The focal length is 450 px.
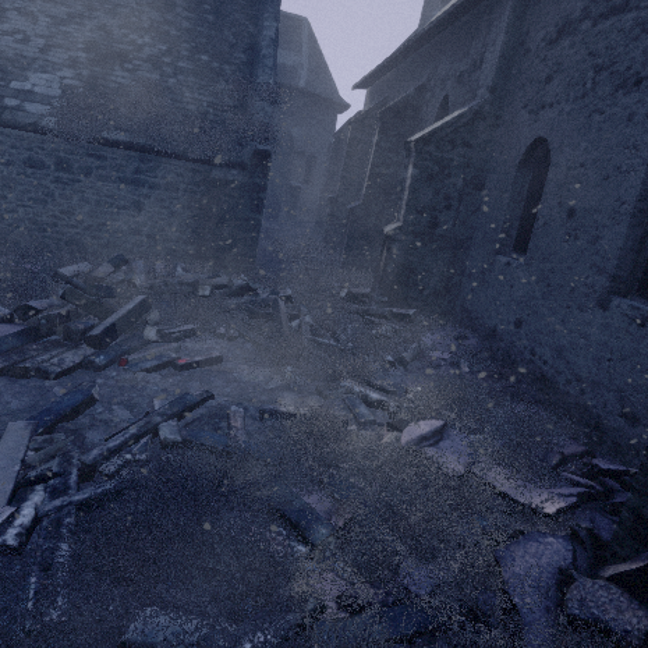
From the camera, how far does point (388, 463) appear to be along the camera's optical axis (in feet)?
14.8

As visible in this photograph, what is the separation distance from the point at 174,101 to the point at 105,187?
2.70 meters

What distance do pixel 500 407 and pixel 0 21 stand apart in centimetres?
1395

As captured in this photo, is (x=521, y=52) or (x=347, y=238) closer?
(x=521, y=52)

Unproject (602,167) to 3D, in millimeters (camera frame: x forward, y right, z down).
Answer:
(5531, 3739, -2095)

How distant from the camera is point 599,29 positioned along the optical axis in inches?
226

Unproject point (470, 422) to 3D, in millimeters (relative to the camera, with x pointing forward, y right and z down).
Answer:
(5705, 1891, 1243)

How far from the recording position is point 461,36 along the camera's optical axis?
9647 millimetres

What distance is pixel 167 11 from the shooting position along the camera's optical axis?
1222 centimetres

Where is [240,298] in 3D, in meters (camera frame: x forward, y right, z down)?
(8.73, -1.57, -0.52)

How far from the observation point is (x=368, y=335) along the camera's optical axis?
7.87 metres

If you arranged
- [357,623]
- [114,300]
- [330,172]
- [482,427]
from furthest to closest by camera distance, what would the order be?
1. [330,172]
2. [114,300]
3. [482,427]
4. [357,623]

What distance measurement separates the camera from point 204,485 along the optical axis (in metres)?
3.89

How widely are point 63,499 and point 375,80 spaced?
60.9 ft

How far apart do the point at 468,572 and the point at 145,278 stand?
754 cm

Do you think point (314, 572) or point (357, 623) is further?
point (314, 572)

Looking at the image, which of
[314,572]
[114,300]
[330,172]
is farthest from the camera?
[330,172]

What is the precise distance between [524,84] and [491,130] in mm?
1015

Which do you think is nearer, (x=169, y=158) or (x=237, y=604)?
(x=237, y=604)

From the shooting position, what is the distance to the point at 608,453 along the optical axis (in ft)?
17.0

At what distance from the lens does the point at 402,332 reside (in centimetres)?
828

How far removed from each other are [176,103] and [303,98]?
1530 cm

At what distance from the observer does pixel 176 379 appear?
6.06 m
